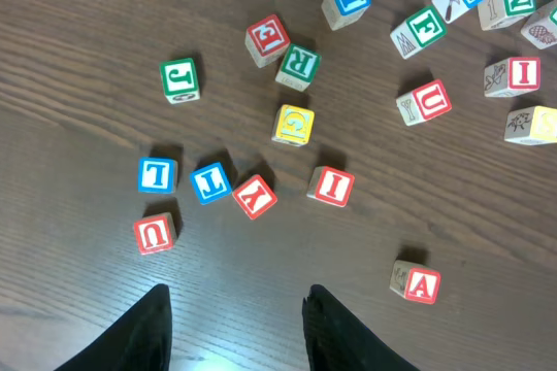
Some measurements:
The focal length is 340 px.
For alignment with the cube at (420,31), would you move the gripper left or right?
right
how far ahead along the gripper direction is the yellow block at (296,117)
about 22.6 centimeters
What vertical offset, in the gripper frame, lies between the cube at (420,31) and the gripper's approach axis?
up by 6.6 centimeters
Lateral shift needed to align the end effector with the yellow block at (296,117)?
right by 5.5 centimeters
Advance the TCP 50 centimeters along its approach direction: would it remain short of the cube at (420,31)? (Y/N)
N
